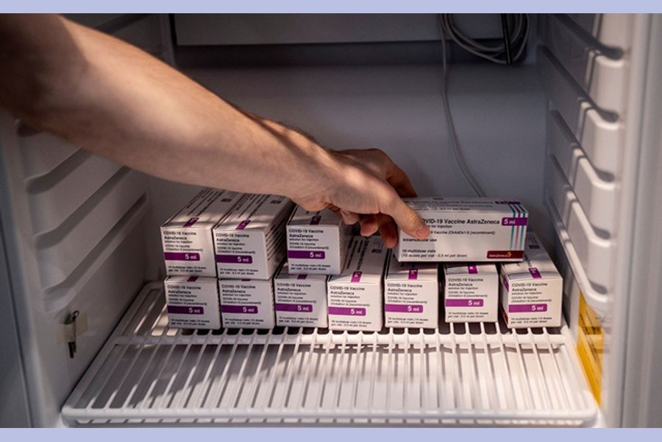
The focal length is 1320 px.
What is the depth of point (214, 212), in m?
1.331
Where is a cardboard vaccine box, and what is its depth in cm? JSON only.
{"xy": [467, 231], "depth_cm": 128.3}
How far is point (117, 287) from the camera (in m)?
1.364
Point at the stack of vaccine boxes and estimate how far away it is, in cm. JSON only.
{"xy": [355, 266], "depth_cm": 132.3}
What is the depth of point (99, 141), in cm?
101.9
